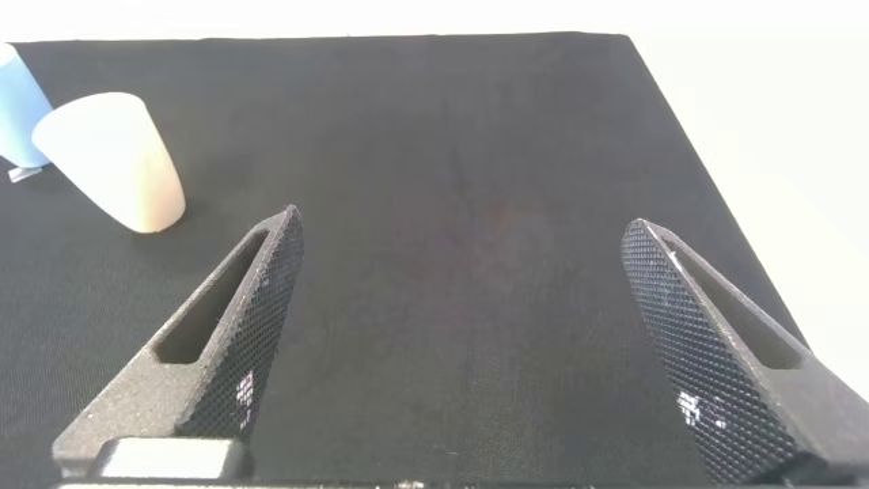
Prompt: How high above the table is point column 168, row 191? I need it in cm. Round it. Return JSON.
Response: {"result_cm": 3}

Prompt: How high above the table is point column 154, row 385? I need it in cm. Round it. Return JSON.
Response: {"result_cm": 22}

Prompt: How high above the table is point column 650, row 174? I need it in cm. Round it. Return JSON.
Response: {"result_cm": 0}

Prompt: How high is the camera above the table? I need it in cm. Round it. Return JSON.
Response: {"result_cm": 29}

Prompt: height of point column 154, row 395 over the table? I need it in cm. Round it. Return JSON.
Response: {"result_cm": 22}

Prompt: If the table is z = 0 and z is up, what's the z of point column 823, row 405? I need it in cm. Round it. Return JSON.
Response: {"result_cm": 22}

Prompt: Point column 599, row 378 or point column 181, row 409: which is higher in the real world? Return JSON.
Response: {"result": "point column 181, row 409"}

